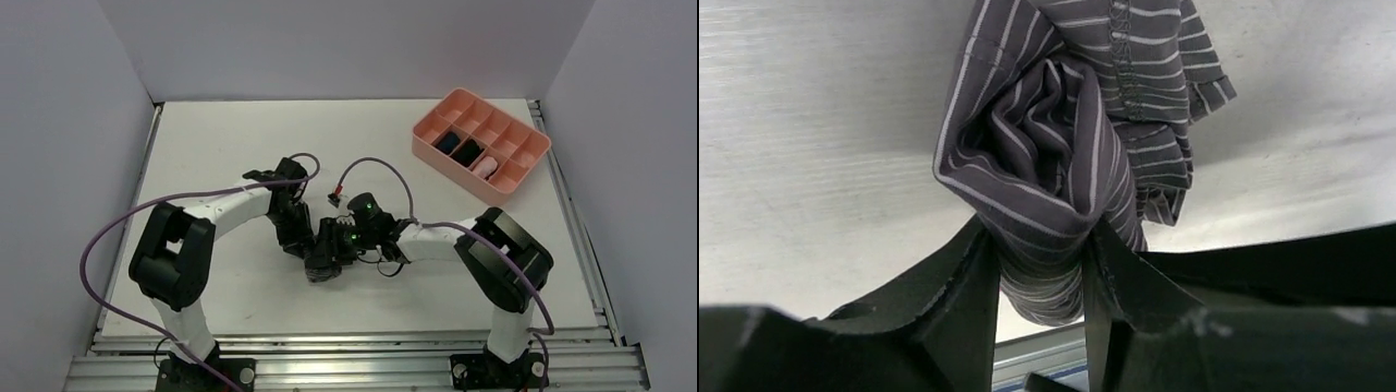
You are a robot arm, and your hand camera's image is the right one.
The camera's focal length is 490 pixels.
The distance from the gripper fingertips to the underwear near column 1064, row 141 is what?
3.9 centimeters
